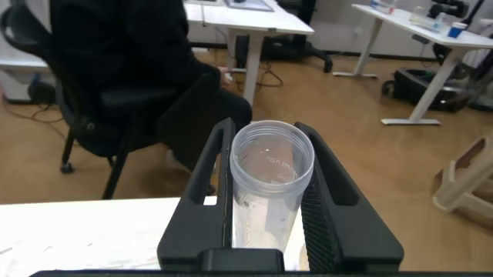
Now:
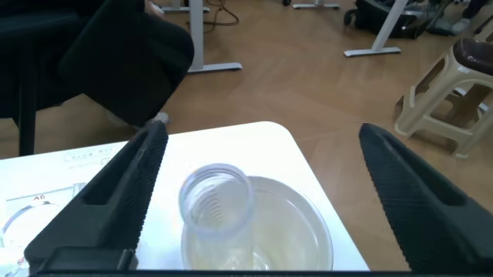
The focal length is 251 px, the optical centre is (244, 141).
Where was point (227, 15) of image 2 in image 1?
[273, 78]
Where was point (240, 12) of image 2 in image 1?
[285, 76]
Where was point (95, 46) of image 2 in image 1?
[183, 111]
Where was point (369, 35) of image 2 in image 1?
[407, 106]
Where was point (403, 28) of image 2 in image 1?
[442, 101]
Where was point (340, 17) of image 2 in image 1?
[378, 86]
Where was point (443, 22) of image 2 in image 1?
[485, 99]
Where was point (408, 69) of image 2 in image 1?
[448, 142]
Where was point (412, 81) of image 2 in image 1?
[452, 155]
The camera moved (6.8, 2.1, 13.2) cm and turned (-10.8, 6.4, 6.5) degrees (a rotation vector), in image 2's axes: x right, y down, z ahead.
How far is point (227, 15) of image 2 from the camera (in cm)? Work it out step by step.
In image 1: (273, 78)
Lens distortion: small
Without the rotation = (273, 78) rotated by (10.8, -6.4, -6.5) degrees = (235, 24)
Disparity in y = 24 - 15 = 9 px, too small to triangulate
Depth ≈ 219.6 cm
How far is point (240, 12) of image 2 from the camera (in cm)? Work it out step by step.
In image 1: (285, 76)
Lens distortion: small
Without the rotation = (285, 76) rotated by (10.8, -6.4, -6.5) degrees = (248, 20)
Disparity in x = 248 - 240 = 8 px, too small to triangulate
Depth ≈ 226.3 cm
